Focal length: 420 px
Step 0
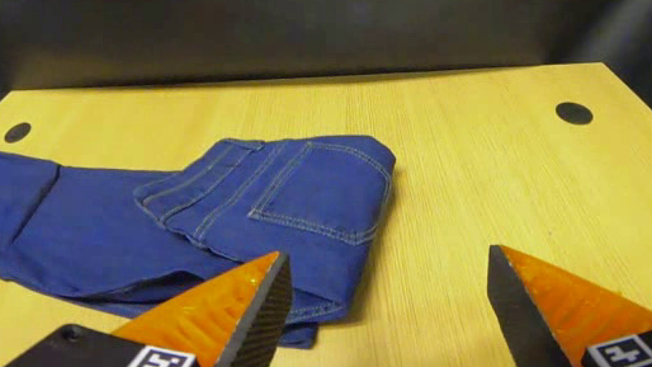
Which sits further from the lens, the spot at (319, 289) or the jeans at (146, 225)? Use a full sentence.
Checking the jeans at (146, 225) against the spot at (319, 289), the farther from the camera turns out to be the jeans at (146, 225).
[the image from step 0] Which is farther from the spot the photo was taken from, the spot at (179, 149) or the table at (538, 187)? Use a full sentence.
Between the table at (538, 187) and the spot at (179, 149), the one that lies farther from the camera is the spot at (179, 149).
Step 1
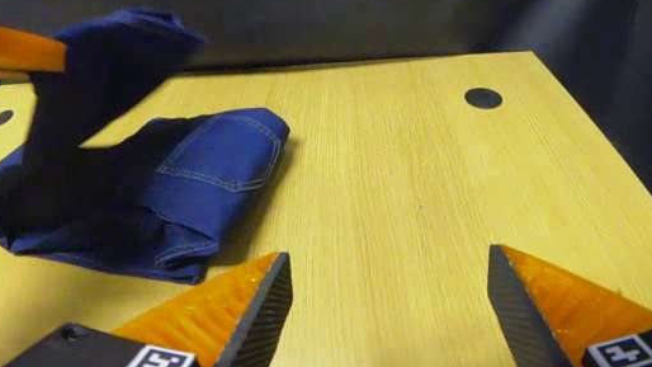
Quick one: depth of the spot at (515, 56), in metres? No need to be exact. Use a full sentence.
From the look of it, the spot at (515, 56) is 0.62 m from the camera.
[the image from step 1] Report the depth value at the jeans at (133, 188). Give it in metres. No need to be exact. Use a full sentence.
The depth of the jeans at (133, 188) is 0.43 m.
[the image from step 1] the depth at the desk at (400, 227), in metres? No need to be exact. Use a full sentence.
Measured from the camera, the desk at (400, 227) is 0.42 m away.
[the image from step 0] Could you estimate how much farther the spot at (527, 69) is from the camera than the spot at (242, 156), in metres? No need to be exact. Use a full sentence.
The front-to-back separation from the spot at (242, 156) back to the spot at (527, 69) is 0.11 m.
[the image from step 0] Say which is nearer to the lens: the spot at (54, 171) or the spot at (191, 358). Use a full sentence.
Weighing the spot at (54, 171) against the spot at (191, 358) for camera distance, the nearer is the spot at (191, 358).
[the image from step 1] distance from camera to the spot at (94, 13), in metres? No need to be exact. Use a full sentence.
The distance between the lens and the spot at (94, 13) is 0.56 m.
